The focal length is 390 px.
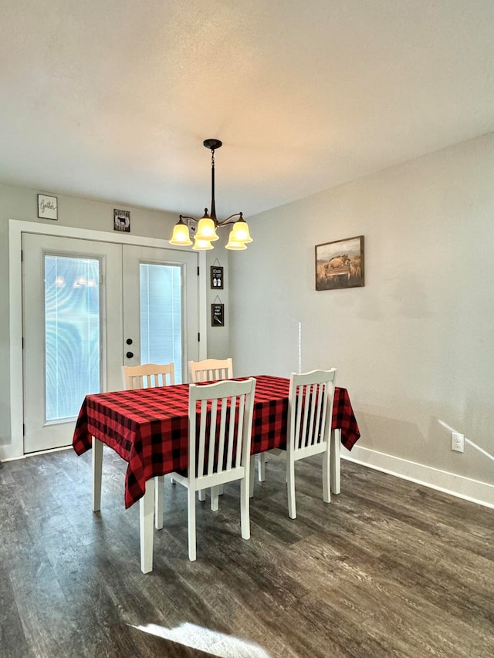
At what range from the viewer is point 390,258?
3182 millimetres

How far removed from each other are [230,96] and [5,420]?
10.7 ft

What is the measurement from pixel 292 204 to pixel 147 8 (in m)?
2.68

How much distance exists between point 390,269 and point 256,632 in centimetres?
261

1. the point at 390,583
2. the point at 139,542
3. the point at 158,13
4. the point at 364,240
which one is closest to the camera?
the point at 158,13

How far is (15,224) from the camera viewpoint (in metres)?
3.51

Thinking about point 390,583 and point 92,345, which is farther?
point 92,345

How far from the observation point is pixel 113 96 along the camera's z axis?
2.12m

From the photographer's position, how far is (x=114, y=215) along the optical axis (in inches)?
161

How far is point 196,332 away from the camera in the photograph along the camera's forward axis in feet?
15.4

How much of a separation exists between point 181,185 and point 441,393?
2.77 metres

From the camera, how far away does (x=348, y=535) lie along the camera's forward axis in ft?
7.30

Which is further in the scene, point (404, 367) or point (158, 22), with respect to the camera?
point (404, 367)

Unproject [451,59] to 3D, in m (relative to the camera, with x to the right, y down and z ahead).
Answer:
(0.96, -1.28, 1.84)

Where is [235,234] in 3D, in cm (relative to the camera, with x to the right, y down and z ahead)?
(-8, -64, 267)

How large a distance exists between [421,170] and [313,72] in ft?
4.67

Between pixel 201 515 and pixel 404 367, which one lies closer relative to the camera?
pixel 201 515

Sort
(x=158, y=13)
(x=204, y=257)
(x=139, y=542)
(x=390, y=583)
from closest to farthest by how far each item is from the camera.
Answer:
1. (x=158, y=13)
2. (x=390, y=583)
3. (x=139, y=542)
4. (x=204, y=257)

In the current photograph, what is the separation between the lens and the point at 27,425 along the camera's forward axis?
3605mm

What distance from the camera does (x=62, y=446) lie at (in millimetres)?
3814

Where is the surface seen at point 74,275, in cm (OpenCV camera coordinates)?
(-170, -53, 386)

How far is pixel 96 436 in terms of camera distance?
7.64 ft

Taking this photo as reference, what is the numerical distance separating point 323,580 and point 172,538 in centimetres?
87
